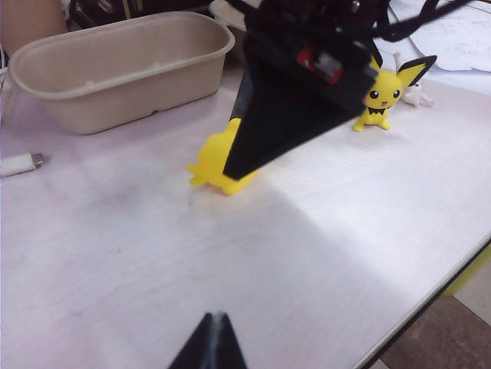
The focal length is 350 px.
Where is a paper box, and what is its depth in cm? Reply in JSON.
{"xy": [116, 69], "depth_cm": 35.0}
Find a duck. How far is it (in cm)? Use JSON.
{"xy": [212, 161], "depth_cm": 22.9}
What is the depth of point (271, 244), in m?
0.218
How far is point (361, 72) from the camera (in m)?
0.142
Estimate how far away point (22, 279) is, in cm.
20.0
